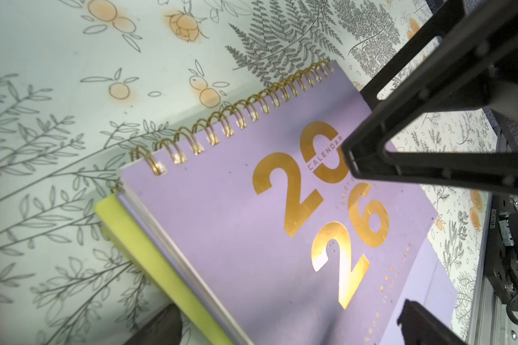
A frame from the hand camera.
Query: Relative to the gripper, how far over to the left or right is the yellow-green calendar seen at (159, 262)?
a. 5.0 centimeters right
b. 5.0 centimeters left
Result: b.
